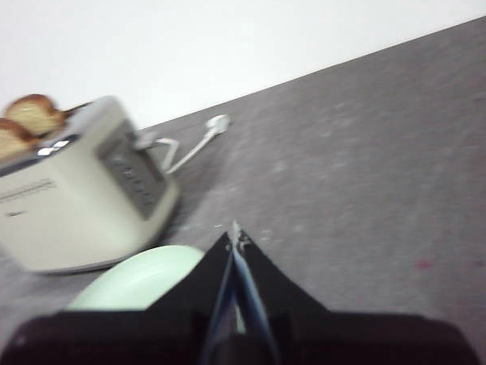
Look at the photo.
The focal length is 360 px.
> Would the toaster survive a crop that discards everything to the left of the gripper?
No
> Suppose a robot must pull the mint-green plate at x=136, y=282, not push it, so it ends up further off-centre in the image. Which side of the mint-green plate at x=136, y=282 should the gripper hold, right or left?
Left
